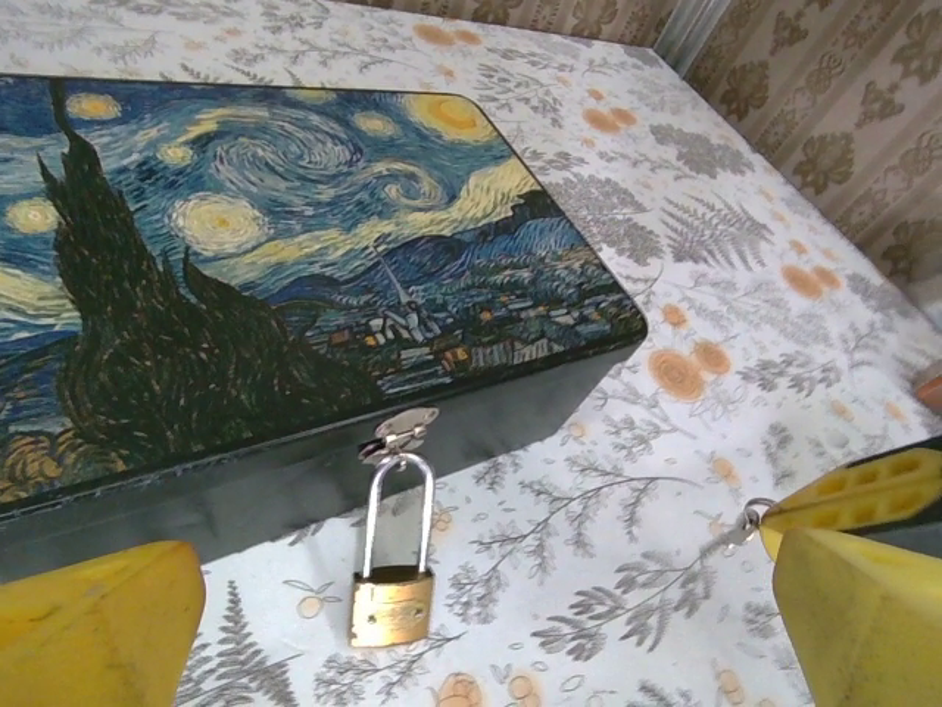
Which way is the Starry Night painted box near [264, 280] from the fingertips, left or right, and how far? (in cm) 7.4 centimetres to the left
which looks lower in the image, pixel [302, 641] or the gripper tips pixel [302, 641]
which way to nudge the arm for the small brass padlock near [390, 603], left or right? left
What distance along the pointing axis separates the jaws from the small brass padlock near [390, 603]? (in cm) 7.6 centimetres
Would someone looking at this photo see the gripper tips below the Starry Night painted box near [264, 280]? yes
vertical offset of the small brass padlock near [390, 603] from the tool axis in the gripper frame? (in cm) 9.8 centimetres down
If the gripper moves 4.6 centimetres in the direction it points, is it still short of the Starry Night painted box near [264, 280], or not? yes
